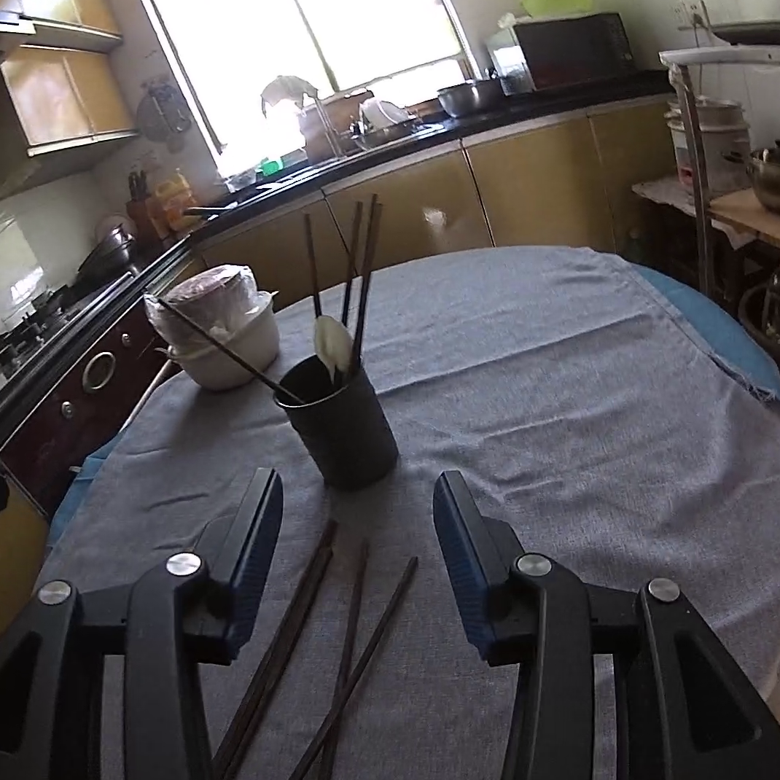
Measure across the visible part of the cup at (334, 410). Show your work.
Real span ~ 12.5 cm
Opposite edges: (303, 360), (378, 480)
Span in pixels = sqrt((378 - 303)**2 + (480 - 360)**2) = 142 px
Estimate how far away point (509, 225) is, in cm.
124.0
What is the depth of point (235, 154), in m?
1.726
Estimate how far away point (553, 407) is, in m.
0.372
